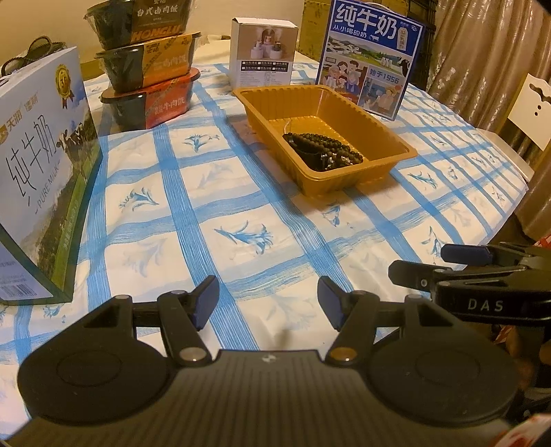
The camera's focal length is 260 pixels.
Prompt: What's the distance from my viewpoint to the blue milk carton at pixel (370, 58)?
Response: Roughly 49.4 centimeters from the viewpoint.

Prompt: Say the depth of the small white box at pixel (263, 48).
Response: Approximately 47.5 centimeters.

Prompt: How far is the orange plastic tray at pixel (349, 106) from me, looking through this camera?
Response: Roughly 43.9 centimeters from the viewpoint.

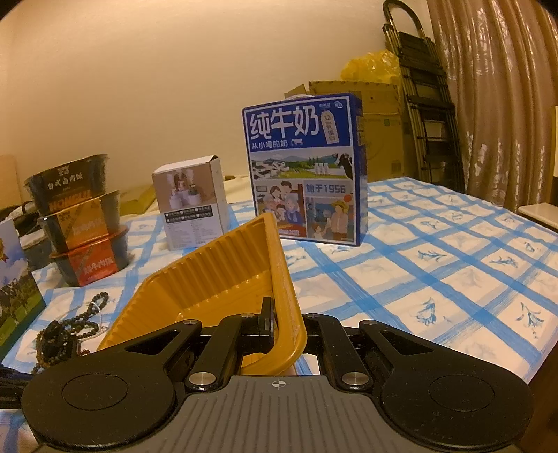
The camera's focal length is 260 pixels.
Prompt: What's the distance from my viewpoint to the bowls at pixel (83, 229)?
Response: Roughly 42.4 centimeters from the viewpoint.

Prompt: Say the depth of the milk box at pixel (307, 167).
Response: Approximately 46.7 centimeters.

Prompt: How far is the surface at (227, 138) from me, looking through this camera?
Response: Roughly 125.0 centimeters from the viewpoint.

